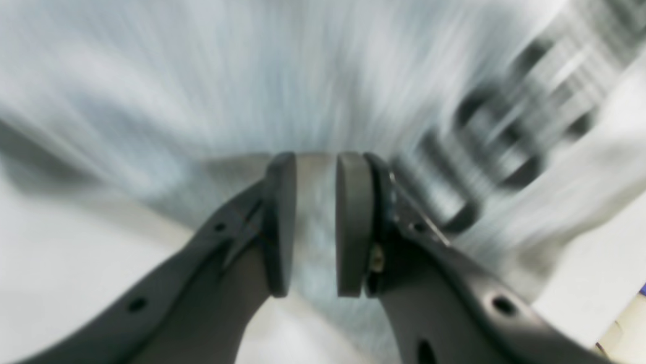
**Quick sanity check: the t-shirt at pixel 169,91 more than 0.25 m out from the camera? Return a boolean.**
false

